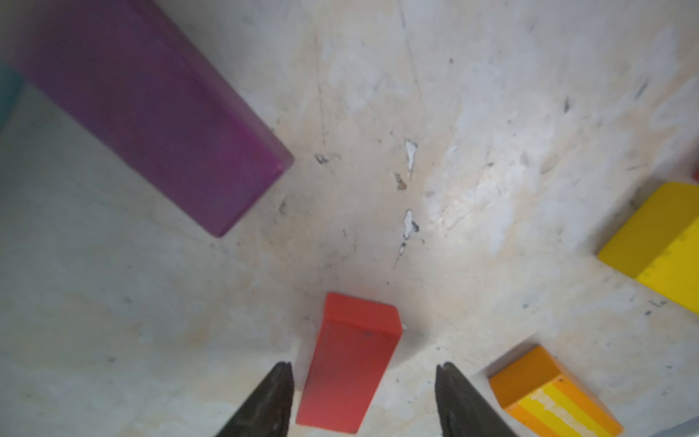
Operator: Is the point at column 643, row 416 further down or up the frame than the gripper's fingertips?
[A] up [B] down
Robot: B
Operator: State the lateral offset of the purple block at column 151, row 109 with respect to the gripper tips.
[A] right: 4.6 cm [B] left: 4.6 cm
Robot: B
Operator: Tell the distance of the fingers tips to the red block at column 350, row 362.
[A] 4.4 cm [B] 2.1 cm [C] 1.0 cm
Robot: C
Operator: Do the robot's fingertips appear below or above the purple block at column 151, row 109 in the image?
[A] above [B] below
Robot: B
